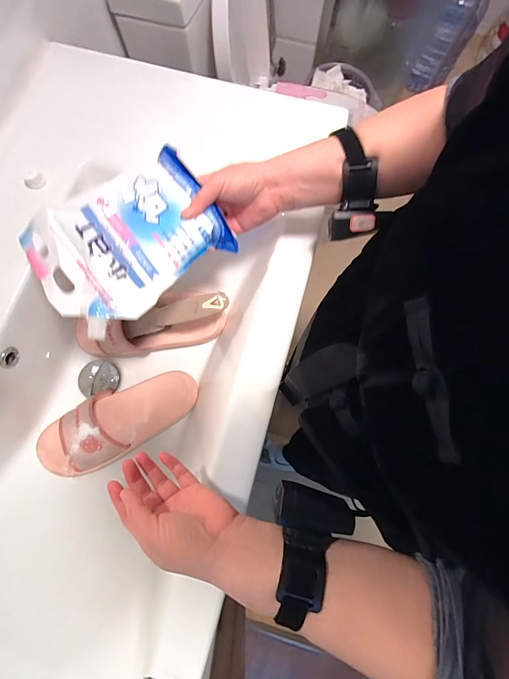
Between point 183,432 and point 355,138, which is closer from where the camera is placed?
point 355,138

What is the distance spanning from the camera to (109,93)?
22.44 inches

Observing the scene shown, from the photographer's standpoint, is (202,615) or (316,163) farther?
(202,615)

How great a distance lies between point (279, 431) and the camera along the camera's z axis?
1.215m

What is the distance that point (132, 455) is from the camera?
51.1 centimetres

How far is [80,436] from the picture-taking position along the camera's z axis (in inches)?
18.65

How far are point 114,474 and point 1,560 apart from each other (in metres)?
0.159

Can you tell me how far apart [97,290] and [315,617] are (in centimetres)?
37.2

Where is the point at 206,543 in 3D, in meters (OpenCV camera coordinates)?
(-0.041, 0.174, 0.274)

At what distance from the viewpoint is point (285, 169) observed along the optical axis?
35.9 cm

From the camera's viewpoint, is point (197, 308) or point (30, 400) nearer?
point (197, 308)

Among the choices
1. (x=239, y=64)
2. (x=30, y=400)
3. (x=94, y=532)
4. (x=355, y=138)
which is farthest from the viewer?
(x=239, y=64)

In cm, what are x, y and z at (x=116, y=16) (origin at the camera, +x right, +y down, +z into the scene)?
(-27.5, -64.7, 64.5)

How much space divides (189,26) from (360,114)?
647 millimetres

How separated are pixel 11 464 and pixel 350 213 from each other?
60.2 cm

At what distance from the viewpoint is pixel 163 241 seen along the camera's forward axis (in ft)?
1.230

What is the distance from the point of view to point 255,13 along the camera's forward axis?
897 millimetres

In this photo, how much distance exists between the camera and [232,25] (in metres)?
0.888

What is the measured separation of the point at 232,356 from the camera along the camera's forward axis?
546 mm

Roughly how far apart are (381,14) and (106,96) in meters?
1.519

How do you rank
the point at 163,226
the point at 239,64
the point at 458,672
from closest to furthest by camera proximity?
the point at 458,672 < the point at 163,226 < the point at 239,64

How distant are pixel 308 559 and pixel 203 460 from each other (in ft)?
0.881

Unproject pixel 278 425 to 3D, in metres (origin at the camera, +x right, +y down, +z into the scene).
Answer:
(0.092, 0.327, 1.223)
